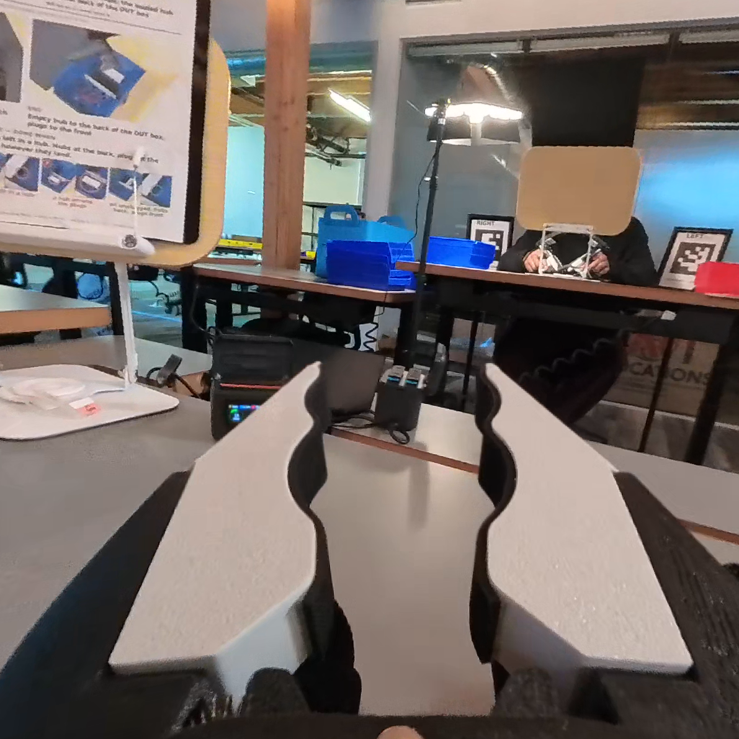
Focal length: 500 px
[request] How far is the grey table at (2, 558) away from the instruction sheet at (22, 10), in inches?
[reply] 19.5 inches
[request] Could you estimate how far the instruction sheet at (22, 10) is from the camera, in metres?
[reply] 0.511 metres
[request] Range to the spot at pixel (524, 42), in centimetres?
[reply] 361.3 centimetres
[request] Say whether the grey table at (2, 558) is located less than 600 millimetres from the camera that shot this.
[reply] yes
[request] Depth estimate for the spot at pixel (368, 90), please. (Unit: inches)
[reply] 175.6 inches
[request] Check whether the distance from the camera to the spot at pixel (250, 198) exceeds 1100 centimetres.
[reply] no
